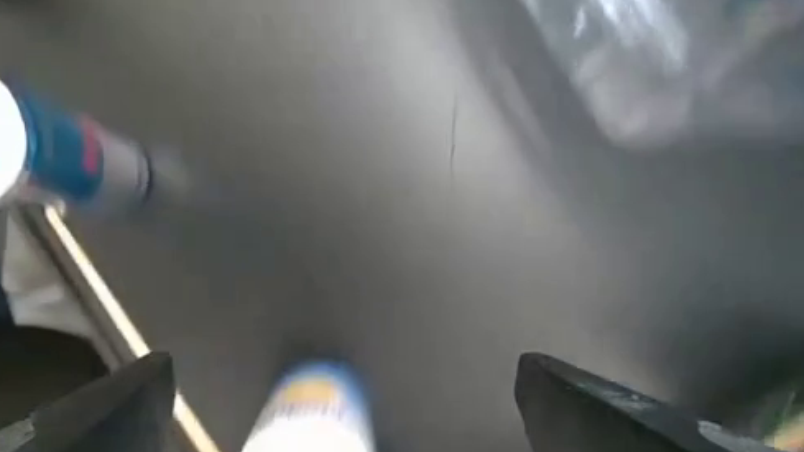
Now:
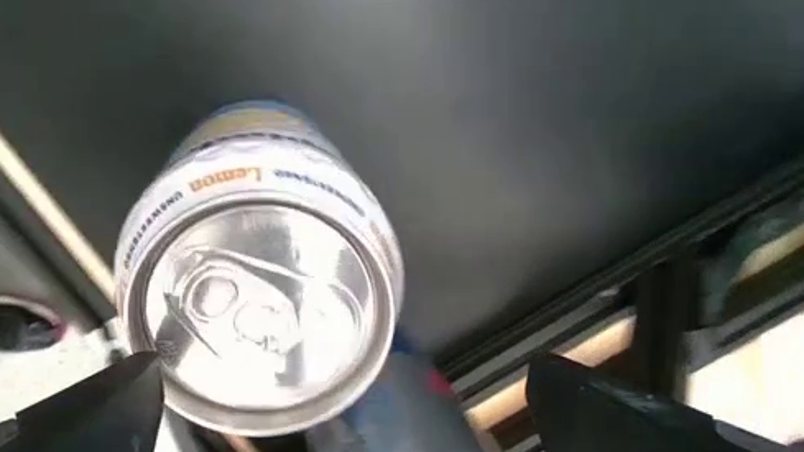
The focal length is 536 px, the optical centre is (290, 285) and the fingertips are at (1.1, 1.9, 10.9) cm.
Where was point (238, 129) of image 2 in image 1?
[303, 403]
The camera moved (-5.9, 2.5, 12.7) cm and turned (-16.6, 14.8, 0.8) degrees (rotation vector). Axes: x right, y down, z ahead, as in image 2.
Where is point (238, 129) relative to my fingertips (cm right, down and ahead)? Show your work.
Match in image 1: (303, 403)
Lens distortion: small
Without the rotation = (303, 403) rotated by (16.6, -14.8, -0.8) degrees = (163, 247)
Parallax in y = 247 − 129 = 118 px
Pixels from centre = 247 − 285 = -38 px
Depth = (focal length × move down − pixels from centre × move ahead) ÷ parallax = (536 × 2.5 − (-38) × 12.7) ÷ 118 = (1340 − (-482.6)) ÷ 118 = 1822.6 ÷ 118 = 15.4 cm
Right of the camera = (x − centre x) × depth ÷ focal length = (238 − 290) × 15.4 ÷ 536 = -1.5 cm
Down from the camera = (y − centre y) × depth ÷ focal length = (129 − 285) × 15.4 ÷ 536 = -4.5 cm
Offset = (right, down, depth) − fingertips = (-1.5, -4.5, 15.4) − (1.1, 1.9, 10.9) = (-2.6, -6.4, 4.5) cm
Would closing now pinch that exact spot? no
